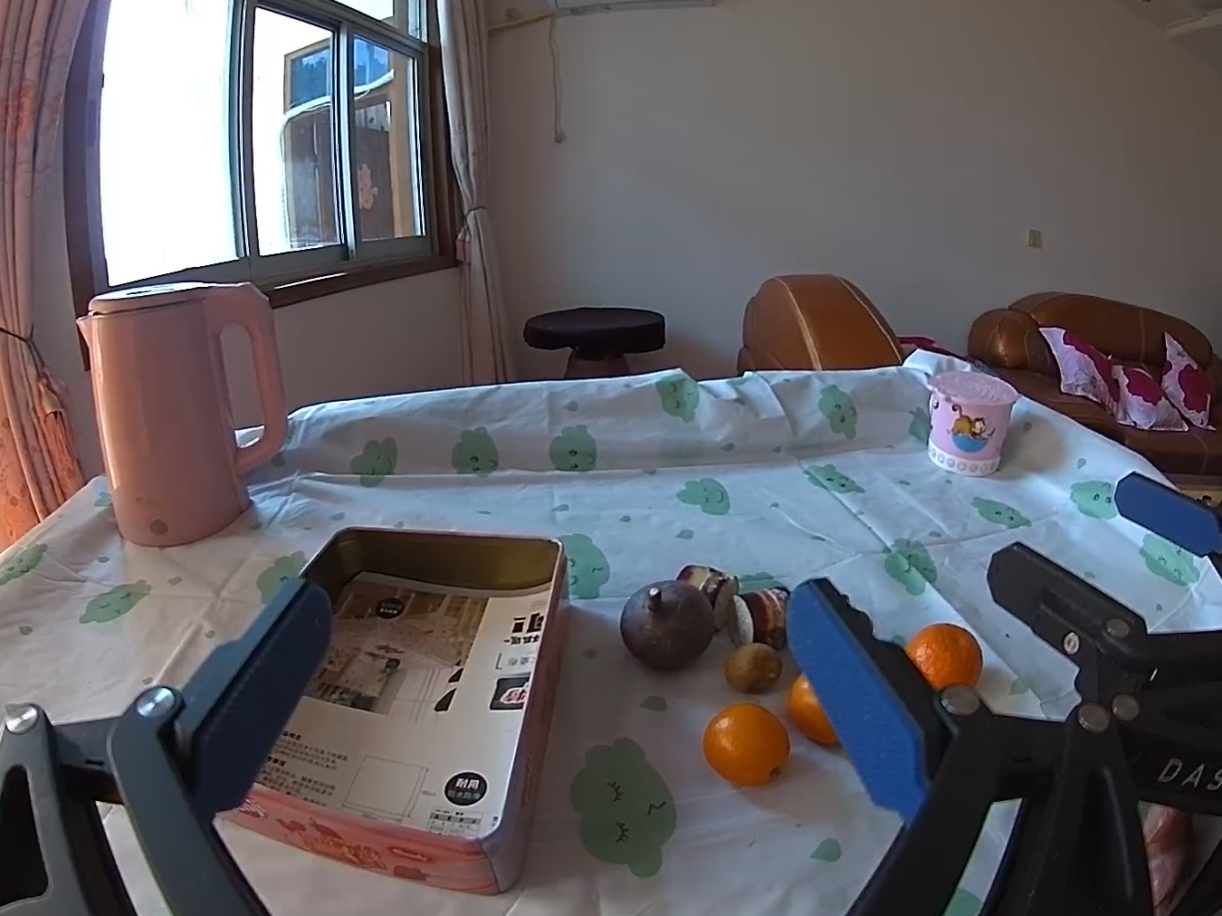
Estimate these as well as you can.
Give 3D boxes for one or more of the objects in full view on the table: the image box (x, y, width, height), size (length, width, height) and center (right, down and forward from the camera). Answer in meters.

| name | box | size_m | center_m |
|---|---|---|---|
| orange fruit | [702, 702, 88, 85] | [0.033, 0.029, 0.029] | [0.060, 0.128, 0.211] |
| small brown fruit | [620, 580, 95, 91] | [0.047, 0.028, 0.051] | [0.029, 0.087, 0.277] |

